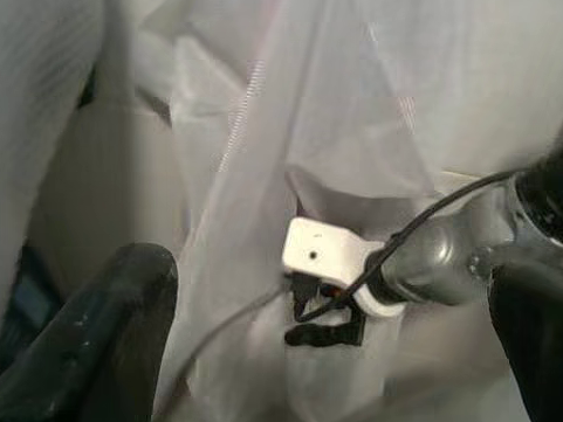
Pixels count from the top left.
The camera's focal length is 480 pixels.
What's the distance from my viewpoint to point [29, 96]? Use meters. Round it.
Somewhere near 0.25 m.

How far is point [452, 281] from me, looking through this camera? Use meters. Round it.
About 0.31 m from the camera.

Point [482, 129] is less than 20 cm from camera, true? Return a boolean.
false

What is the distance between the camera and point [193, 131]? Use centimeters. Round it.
Looks like 38 cm.

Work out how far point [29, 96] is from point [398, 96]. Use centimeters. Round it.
They're about 25 cm apart.

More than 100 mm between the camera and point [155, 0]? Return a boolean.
true

